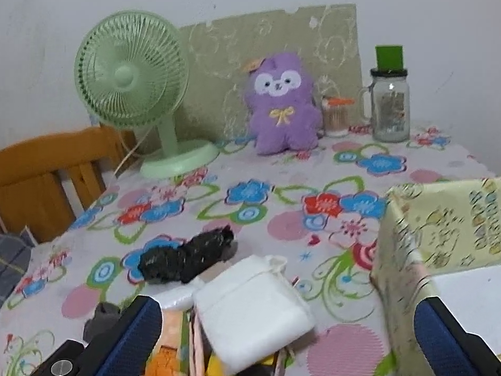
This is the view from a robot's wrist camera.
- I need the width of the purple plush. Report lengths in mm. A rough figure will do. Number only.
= 125
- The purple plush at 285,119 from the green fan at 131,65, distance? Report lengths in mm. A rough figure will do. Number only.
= 292
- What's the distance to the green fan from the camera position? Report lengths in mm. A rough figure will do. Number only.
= 438
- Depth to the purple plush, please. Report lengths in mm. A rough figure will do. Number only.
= 579
